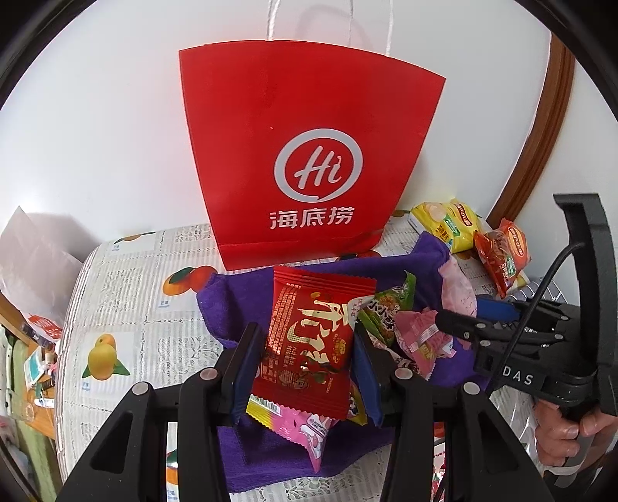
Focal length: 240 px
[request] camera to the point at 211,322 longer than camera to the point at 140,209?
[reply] no
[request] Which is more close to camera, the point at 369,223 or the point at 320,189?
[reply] the point at 320,189
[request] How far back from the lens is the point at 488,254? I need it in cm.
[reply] 33.0 cm
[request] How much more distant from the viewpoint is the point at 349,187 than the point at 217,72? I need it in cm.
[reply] 11.8 cm
